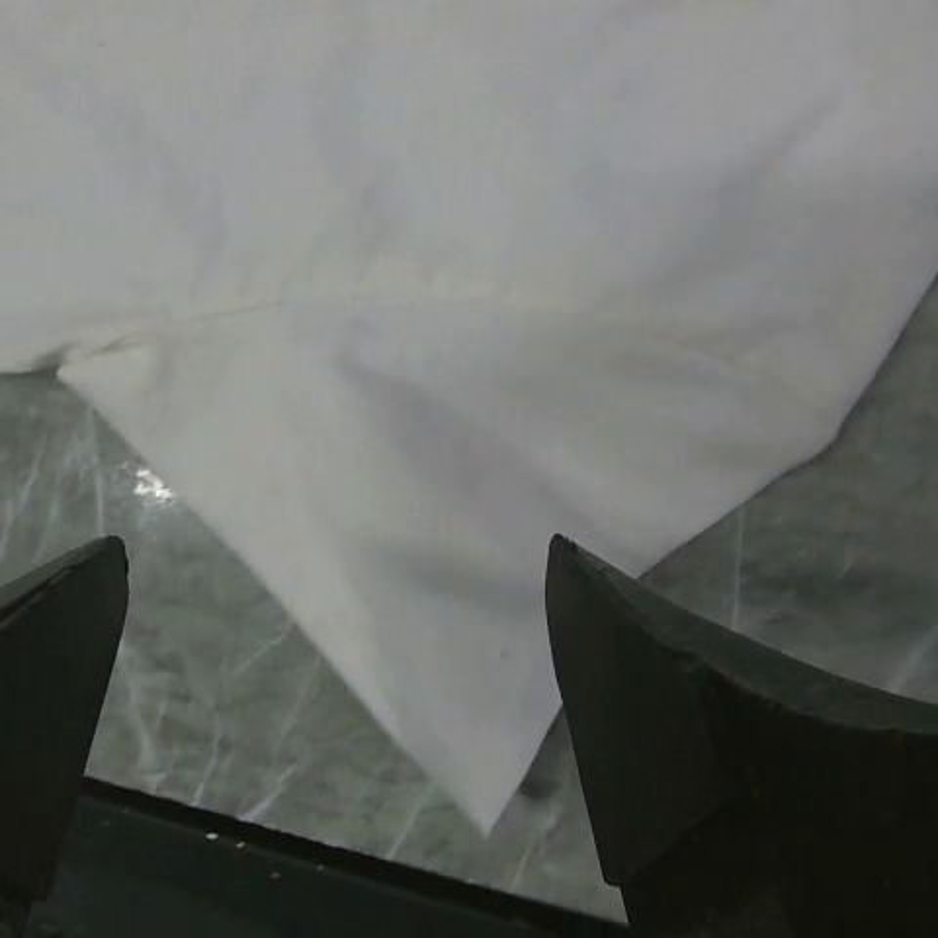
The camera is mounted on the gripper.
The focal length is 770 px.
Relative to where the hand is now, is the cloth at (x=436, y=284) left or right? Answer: Right
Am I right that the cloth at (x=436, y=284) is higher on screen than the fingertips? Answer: Yes
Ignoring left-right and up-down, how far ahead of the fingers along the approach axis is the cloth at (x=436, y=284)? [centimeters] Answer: ~10.1 cm
